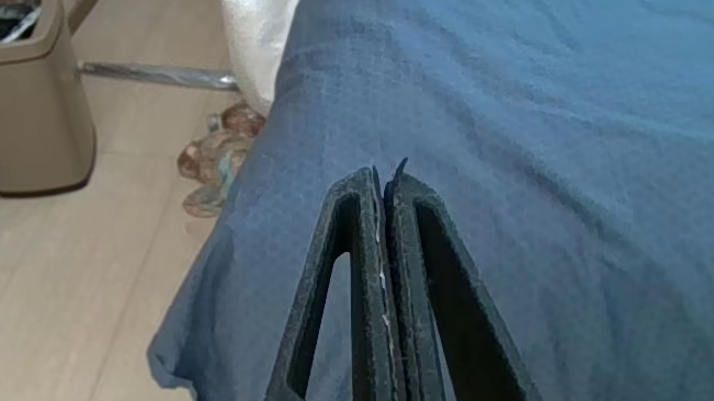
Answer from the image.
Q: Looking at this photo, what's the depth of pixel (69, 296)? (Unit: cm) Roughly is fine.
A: ~116 cm.
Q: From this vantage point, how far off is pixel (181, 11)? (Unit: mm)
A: ~1766 mm.
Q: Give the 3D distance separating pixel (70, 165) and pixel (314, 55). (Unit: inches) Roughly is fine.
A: ~36 in.
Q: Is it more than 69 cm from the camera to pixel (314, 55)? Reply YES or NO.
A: NO.
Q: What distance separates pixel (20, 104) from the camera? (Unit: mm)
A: ~1166 mm.
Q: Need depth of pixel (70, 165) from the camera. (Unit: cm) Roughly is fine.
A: ~129 cm.
